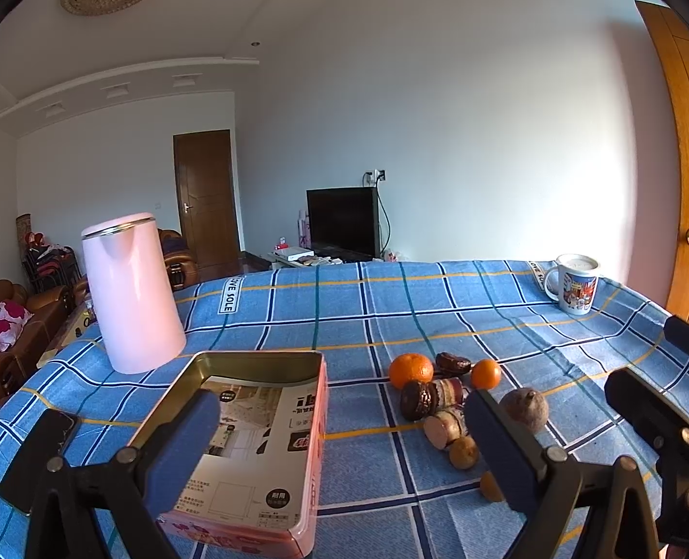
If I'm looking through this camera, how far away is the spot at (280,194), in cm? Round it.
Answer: Around 305 cm
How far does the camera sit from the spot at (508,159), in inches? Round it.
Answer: Around 45 in
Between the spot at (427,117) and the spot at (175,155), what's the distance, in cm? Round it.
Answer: Around 360 cm
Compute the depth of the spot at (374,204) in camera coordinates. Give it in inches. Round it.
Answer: Around 66 in
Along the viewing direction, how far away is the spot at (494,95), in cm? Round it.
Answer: Around 107 cm
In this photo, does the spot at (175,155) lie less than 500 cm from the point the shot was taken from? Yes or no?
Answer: Yes
